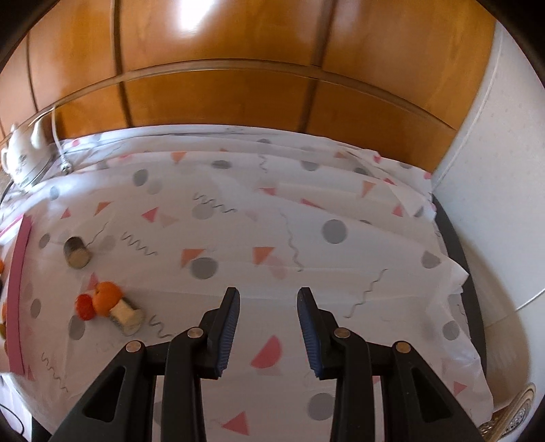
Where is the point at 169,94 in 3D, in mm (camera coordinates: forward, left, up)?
(307, 194, 282)

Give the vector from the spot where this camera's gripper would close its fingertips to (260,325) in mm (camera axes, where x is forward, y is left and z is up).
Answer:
(68, 9, -53)

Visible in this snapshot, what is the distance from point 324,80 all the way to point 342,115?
0.082m

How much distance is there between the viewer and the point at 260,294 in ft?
0.713

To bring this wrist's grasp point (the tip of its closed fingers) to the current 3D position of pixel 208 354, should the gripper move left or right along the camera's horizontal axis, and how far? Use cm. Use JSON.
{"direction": "left", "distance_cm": 2.3}

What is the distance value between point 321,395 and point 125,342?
20.7 centimetres

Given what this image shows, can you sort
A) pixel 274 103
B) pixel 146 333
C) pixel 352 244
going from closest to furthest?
pixel 146 333 → pixel 352 244 → pixel 274 103

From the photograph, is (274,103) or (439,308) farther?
(274,103)

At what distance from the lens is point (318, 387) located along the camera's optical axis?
16.4 centimetres

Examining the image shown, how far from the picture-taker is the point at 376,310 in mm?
216

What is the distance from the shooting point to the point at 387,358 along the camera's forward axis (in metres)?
0.062

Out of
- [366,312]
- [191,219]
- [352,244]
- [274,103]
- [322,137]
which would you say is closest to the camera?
[366,312]

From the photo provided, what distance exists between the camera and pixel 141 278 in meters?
0.207

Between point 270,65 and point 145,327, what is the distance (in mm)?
426

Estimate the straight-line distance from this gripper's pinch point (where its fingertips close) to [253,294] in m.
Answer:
0.092

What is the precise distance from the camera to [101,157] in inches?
12.49

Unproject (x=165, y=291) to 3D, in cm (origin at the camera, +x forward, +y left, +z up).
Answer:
(20.4, 11.3, -5.9)

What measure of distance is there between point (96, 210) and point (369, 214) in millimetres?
435

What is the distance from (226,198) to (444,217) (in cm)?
46.7

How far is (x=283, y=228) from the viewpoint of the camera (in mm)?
267

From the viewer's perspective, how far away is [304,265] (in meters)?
0.244

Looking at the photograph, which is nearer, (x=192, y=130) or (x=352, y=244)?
(x=352, y=244)

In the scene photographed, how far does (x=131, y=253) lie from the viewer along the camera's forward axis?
0.734 ft

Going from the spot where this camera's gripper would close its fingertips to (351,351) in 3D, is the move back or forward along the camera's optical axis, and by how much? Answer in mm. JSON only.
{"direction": "back", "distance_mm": 66}

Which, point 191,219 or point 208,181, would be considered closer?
point 191,219

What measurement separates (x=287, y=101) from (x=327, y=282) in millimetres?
324

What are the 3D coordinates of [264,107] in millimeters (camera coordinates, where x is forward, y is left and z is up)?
(344, 8, 246)
